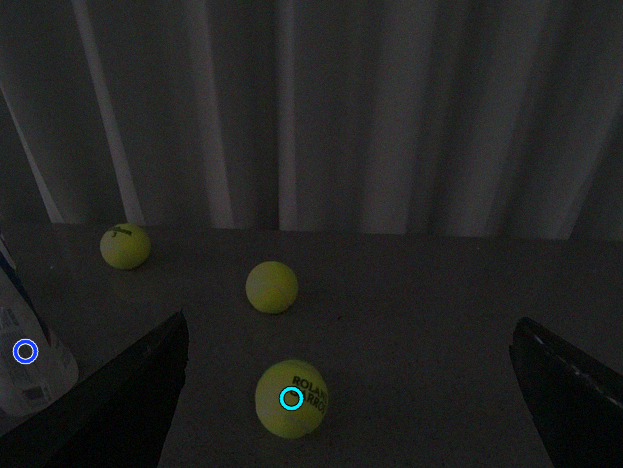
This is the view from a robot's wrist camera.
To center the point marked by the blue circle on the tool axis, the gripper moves 25.7 cm left and 18.2 cm down.
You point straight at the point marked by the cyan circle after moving 2.6 cm left and 21.3 cm down.
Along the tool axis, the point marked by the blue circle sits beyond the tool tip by 16.2 cm.
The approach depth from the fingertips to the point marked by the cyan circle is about 14.1 cm.
